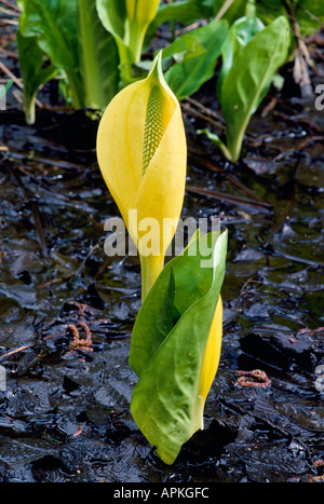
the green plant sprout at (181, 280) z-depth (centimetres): 65.3
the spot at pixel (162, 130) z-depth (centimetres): 62.0
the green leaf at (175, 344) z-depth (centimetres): 61.8
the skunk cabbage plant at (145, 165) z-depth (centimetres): 63.2
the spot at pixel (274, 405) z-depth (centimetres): 74.2
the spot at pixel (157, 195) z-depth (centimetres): 62.5
